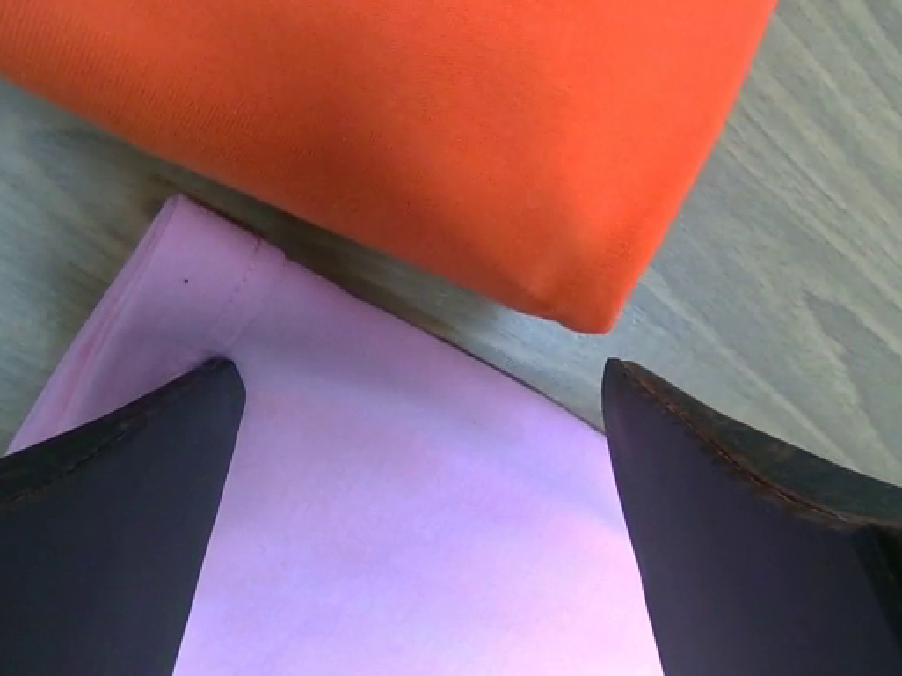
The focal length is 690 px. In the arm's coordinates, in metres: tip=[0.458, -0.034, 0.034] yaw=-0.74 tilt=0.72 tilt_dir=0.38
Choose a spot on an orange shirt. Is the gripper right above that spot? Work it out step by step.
Orange shirt: at (389, 44)
Going straight down, the gripper lands at: (401, 356)
Error right in the image ≈ -0.011 m
Error up in the image ≈ 0.066 m
Image right, in the arm's axes = (cos(yaw), sin(yaw)) = (cos(-0.74), sin(-0.74)) = (0.738, -0.674)
Image up, in the arm's axes = (-sin(yaw), cos(yaw)) = (0.674, 0.738)
Move = error right × image right + error up × image up = -0.011 × (0.738, -0.674) + 0.066 × (0.674, 0.738) = (0.036, 0.056) m
New position = tip + move = (0.458, -0.034) + (0.036, 0.056) = (0.494, 0.022) m
Length of the move = √(0.036² + 0.056²) = 0.067 m
Lined up (within 0.02 m)? 0.067 ≥ 0.02, so no
